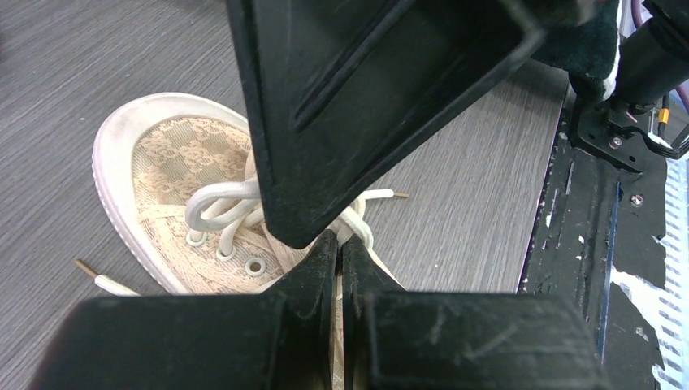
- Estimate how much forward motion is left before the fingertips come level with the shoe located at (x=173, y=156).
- about 4.8 centimetres
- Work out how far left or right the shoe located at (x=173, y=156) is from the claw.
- 8.4 centimetres left
